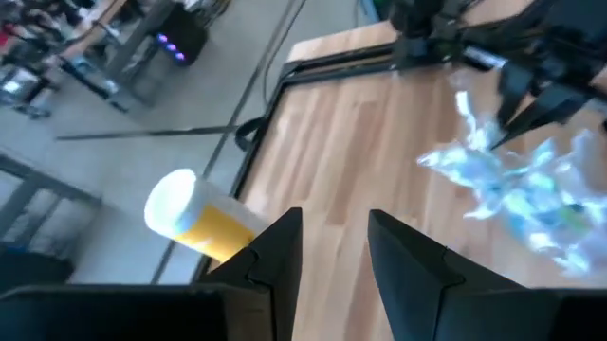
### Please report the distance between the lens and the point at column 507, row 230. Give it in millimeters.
422 millimeters

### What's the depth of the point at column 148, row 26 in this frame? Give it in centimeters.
304.5 centimeters

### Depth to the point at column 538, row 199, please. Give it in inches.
10.7 inches

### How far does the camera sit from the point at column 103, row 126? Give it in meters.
3.647 meters

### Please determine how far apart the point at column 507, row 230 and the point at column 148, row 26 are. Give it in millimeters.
3567 millimeters

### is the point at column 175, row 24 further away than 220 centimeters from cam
Yep

